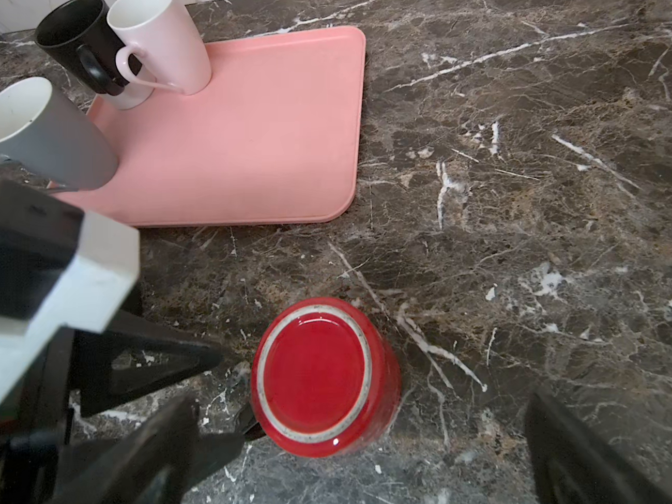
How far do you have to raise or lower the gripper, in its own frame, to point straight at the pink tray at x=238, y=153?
Down: 1.3 inches

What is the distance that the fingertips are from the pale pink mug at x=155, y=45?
17.2 inches

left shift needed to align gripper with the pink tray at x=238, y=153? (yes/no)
Yes

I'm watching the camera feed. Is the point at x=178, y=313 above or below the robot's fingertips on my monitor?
Above

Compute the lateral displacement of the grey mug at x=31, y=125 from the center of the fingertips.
Left: 12.3 inches

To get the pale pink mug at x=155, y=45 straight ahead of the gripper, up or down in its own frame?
Up

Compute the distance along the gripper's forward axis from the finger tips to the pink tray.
12.8 inches

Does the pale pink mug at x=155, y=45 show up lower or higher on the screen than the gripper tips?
Higher

